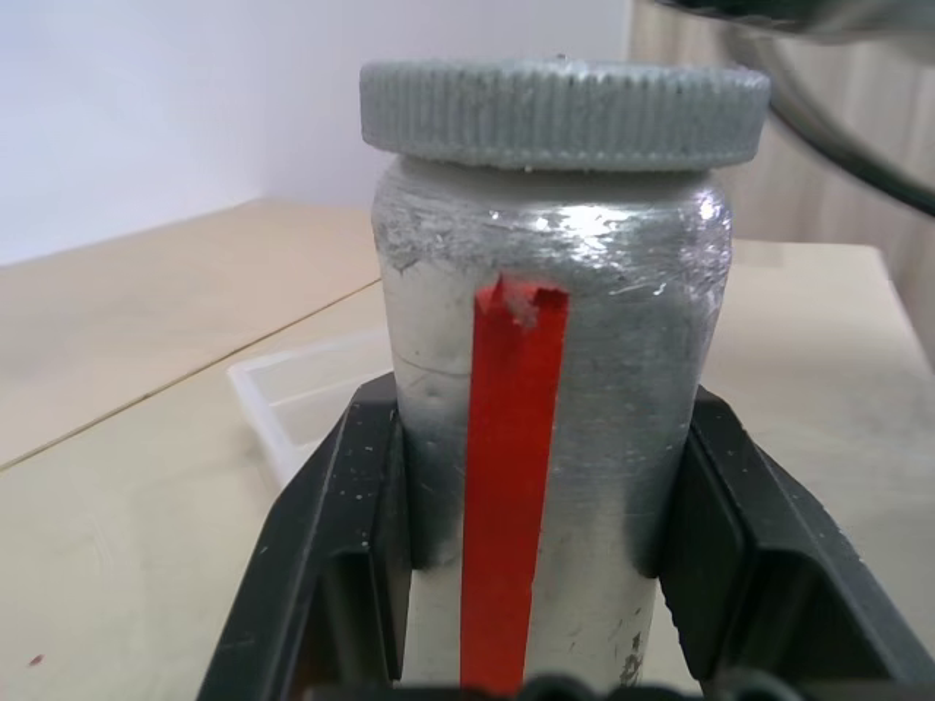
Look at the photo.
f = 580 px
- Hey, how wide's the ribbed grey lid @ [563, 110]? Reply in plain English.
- 1.0 cm, roughly.
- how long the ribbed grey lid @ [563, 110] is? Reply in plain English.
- Around 4.5 cm, longest side.
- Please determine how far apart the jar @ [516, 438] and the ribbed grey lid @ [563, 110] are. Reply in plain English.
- Looks like 3.3 cm.
